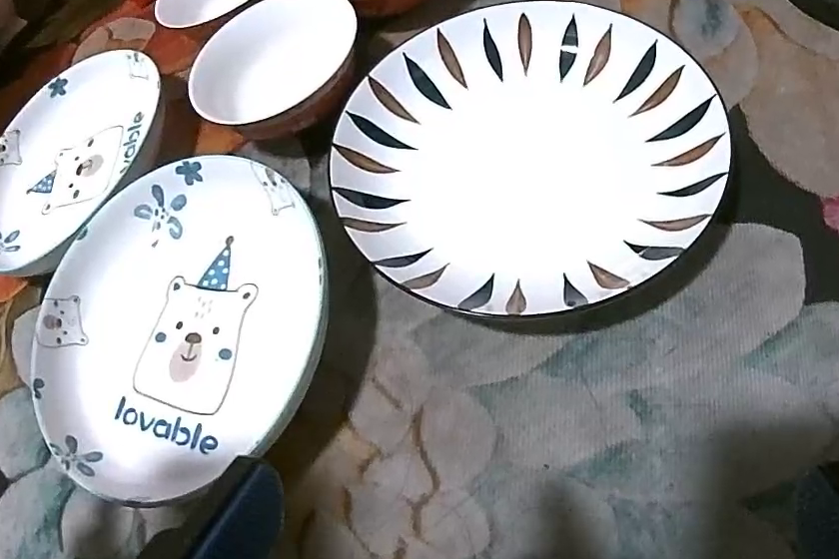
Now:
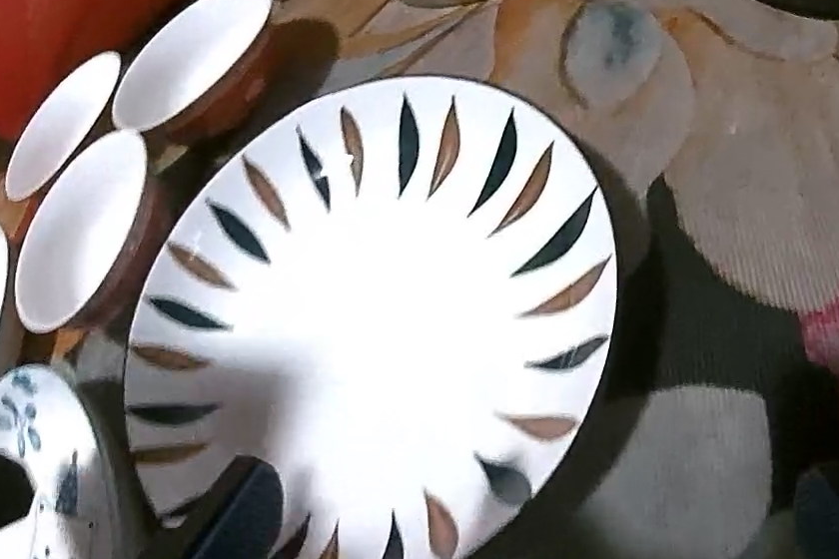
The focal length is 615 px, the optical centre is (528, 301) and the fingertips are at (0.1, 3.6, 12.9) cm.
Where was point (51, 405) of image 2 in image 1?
[214, 195]
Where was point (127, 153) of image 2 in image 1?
[328, 5]
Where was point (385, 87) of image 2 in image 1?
[557, 6]
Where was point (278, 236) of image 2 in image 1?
[457, 91]
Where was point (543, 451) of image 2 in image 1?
[671, 239]
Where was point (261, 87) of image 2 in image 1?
out of view
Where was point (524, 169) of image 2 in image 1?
[659, 78]
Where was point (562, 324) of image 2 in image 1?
[684, 171]
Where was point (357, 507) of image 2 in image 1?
[531, 272]
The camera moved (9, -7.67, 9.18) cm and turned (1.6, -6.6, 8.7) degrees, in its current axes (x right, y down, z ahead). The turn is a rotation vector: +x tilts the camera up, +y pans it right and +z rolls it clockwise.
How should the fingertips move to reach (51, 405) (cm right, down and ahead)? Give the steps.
Same point in image 1: (214, 195)
Lens distortion: too large to triangulate
Estimated depth ≈ 23.1 cm
Right of the camera ≈ -23.4 cm
Down from the camera ≈ 5.1 cm
From the fingertips = (right, down, depth) - fingertips = (-23.4, 5.1, 23.1) - (0.1, 3.6, 12.9) = (-23.5, 1.5, 10.2) cm
If I closed now, would that point be between the fingertips? no
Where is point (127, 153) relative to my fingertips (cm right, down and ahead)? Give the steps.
Same point in image 1: (328, 5)
Lens distortion: too large to triangulate
Estimated depth ≈ 25.6 cm
Right of the camera ≈ -20.3 cm
Down from the camera ≈ -7.5 cm
From the fingertips = (right, down, depth) - fingertips = (-20.3, -7.5, 25.6) - (0.1, 3.6, 12.9) = (-20.4, -11.1, 12.7) cm
If I closed now, would that point be between the fingertips? no
